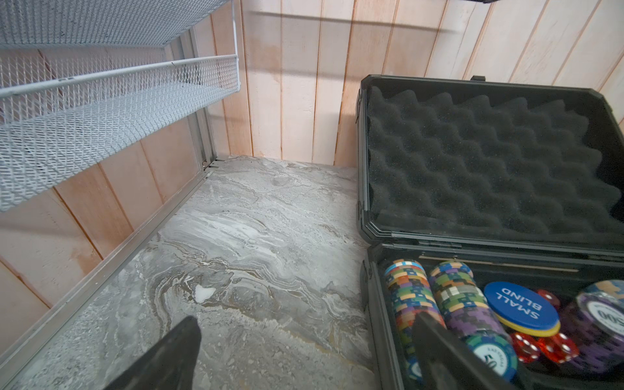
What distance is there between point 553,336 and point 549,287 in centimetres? 5.5
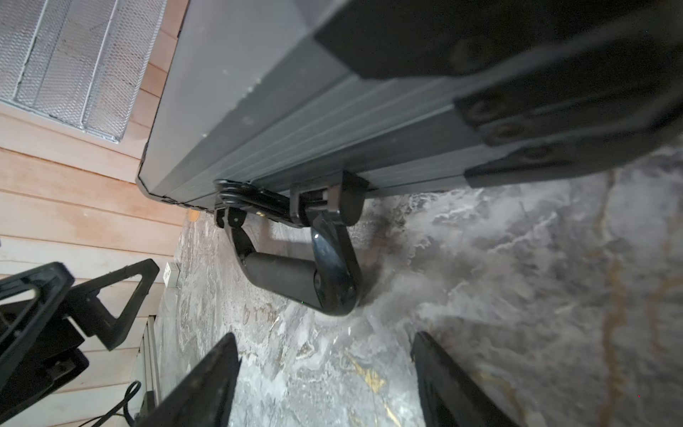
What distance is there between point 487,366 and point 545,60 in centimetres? 8.8
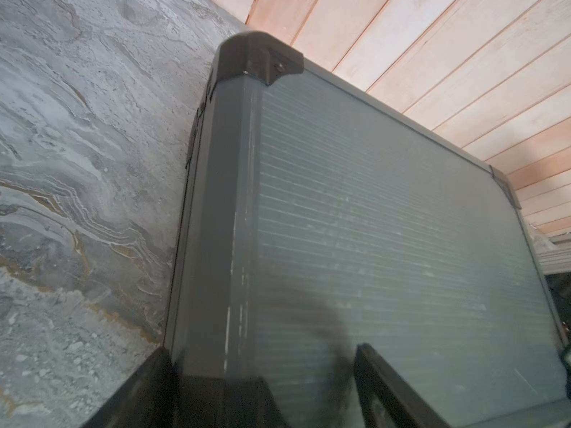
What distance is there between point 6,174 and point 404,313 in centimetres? 23.5
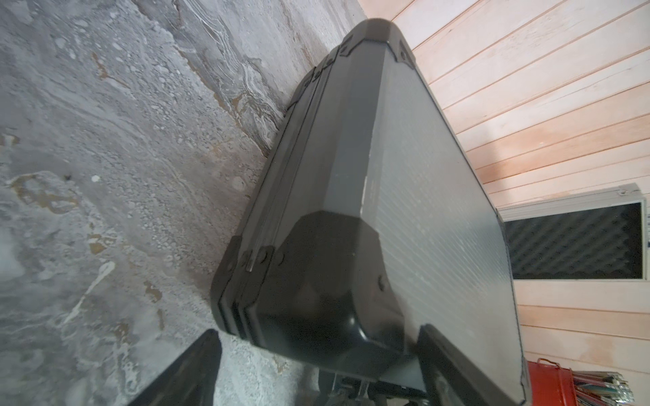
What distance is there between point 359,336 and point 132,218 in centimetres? 13.0
